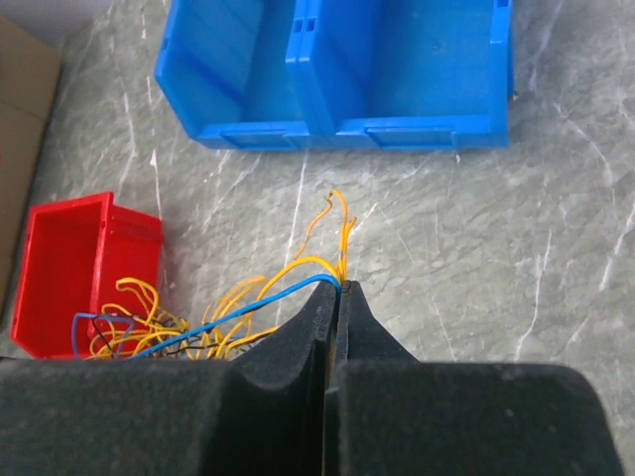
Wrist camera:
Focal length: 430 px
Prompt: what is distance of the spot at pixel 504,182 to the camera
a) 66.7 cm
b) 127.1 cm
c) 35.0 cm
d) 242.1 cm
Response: c

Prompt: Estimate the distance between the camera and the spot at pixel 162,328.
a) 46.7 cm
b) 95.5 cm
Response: a

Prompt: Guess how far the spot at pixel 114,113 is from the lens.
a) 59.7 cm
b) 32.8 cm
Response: a

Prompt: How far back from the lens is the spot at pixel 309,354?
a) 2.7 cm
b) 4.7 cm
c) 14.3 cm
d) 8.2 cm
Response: d

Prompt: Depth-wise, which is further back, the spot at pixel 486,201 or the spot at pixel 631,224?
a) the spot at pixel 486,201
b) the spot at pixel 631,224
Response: a

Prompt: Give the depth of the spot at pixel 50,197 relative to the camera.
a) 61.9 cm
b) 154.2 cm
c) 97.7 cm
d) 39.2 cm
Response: a

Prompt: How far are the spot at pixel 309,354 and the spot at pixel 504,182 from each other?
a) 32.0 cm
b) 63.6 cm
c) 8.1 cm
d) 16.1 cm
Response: a

